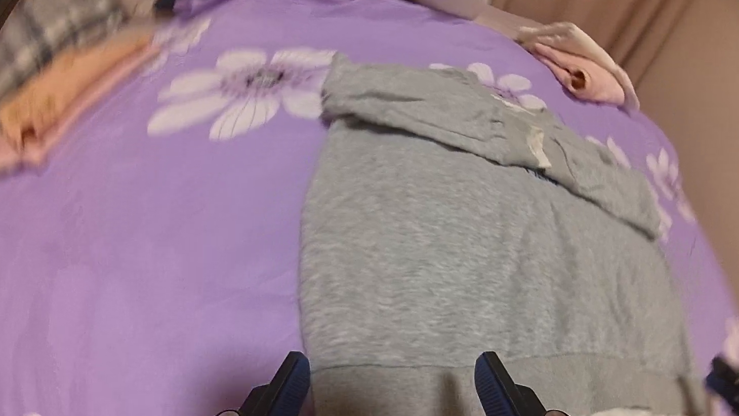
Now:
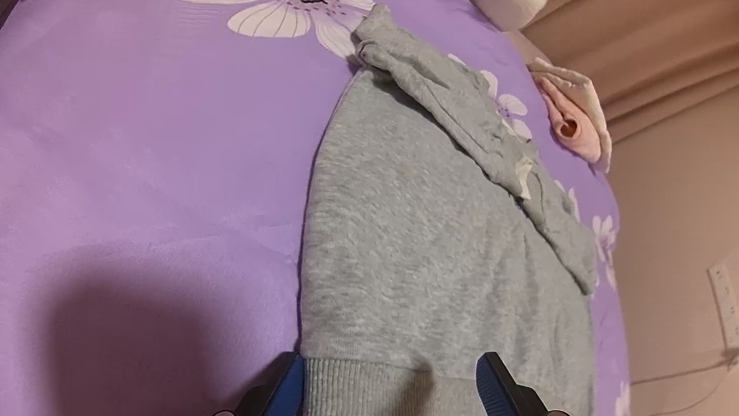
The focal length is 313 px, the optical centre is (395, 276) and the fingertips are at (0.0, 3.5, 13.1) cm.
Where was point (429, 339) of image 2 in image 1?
[442, 334]
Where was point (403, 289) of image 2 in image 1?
[403, 294]
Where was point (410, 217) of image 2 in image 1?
[400, 230]
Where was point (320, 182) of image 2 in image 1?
[304, 231]
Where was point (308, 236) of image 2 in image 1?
[301, 275]
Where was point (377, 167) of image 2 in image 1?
[355, 200]
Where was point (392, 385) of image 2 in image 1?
[388, 383]
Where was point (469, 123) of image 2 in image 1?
[455, 122]
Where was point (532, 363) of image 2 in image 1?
[580, 330]
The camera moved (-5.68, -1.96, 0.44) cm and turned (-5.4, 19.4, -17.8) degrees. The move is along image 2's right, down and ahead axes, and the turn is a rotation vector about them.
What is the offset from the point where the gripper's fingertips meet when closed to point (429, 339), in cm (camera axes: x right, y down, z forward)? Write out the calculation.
Match in image 1: (442, 334)
Lens distortion: small
Corrected for the turn = (442, 334) rotated by (5.4, -19.4, 17.8) degrees = (321, 300)
Disparity in x = 321 - 429 = -108 px
Pixels from centre = 321 - 395 = -74 px
Depth = (focal length * move right - pixels from centre * move ahead) / disparity = (313 * (-5.68) - (-74) * 0.44) / (-108) = (-1777.84 - (-32.56)) / (-108) = -1745.28 / (-108) = 16.2 cm
Right of the camera = (x - centre x) * depth / focal length = (429 - 395) * 16.2 / 313 = 1.8 cm
Down from the camera = (y - centre y) * depth / focal length = (339 - 276) * 16.2 / 313 = 3.3 cm
Offset = (right, down, depth) - fingertips = (1.8, 3.3, 16.2) - (0.0, 3.5, 13.1) = (1.8, -0.2, 3.1) cm
Would closing now pinch that exact spot? no
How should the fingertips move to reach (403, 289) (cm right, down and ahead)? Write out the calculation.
Match in image 1: (403, 294)
Lens distortion: small
Corrected for the turn = (403, 294) rotated by (5.4, -19.4, 17.8) degrees = (294, 249)
Disparity in x = 294 - 403 = -109 px
Pixels from centre = 294 - 395 = -101 px
Depth = (focal length * move right - pixels from centre * move ahead) / disparity = (313 * (-5.68) - (-101) * 0.44) / (-109) = (-1777.84 - (-44.44)) / (-109) = -1733.4 / (-109) = 15.9 cm
Right of the camera = (x - centre x) * depth / focal length = (403 - 395) * 15.9 / 313 = 0.4 cm
Down from the camera = (y - centre y) * depth / focal length = (289 - 276) * 15.9 / 313 = 0.7 cm
Offset = (right, down, depth) - fingertips = (0.4, 0.7, 15.9) - (0.0, 3.5, 13.1) = (0.4, -2.8, 2.8) cm
Would closing now pinch that exact spot? no
